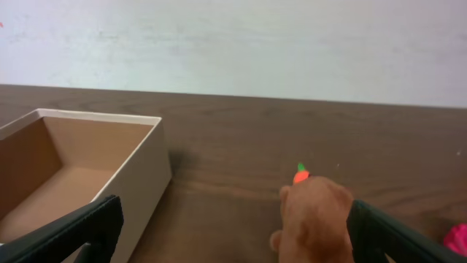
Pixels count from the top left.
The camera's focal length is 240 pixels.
Right now, the brown plush is 13.4 cm from the gripper tips.
